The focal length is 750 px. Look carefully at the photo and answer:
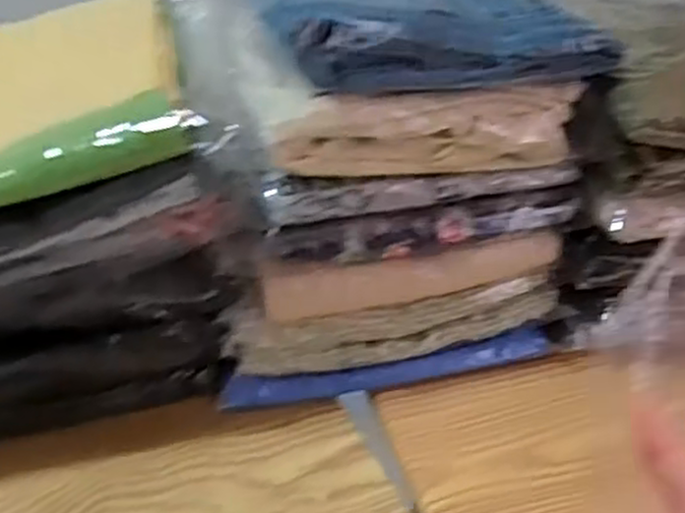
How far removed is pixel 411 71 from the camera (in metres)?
0.471

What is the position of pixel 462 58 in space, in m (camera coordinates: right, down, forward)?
(0.075, -0.118, 0.472)

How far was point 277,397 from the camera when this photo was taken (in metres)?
0.586

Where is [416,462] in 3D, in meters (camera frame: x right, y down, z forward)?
(0.057, 0.156, 0.547)

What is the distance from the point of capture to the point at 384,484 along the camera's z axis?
523 mm

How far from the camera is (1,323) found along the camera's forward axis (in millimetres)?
509

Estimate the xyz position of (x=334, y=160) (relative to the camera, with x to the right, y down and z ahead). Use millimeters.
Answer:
(-3, -58, 485)

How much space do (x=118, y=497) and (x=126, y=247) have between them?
0.171 metres

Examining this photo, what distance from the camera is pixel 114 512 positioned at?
506 mm

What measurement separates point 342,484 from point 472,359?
16.6cm

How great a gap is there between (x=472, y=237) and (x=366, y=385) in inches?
6.10

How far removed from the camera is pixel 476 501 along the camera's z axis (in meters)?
0.509

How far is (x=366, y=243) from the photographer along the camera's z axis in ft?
1.754

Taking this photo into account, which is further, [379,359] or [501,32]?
[379,359]

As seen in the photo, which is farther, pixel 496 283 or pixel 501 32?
pixel 496 283

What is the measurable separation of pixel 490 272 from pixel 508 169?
3.51 inches

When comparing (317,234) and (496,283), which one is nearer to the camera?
(317,234)

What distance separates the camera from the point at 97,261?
1.654ft

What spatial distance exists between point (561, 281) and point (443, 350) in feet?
0.368

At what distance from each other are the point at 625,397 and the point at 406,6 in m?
0.332

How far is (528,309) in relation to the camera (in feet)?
1.991
